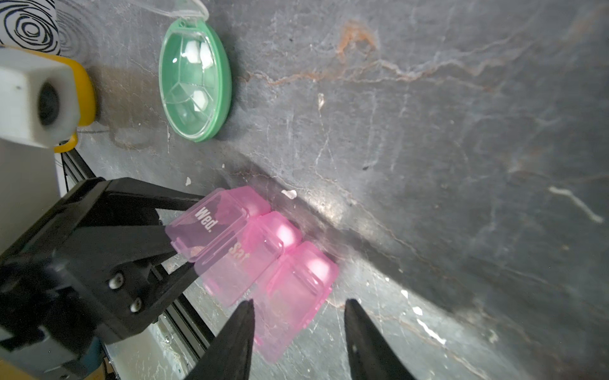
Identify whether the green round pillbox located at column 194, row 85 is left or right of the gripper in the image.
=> left
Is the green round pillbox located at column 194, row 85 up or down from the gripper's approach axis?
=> up
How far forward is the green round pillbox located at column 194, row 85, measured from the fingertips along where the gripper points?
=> about 4 in
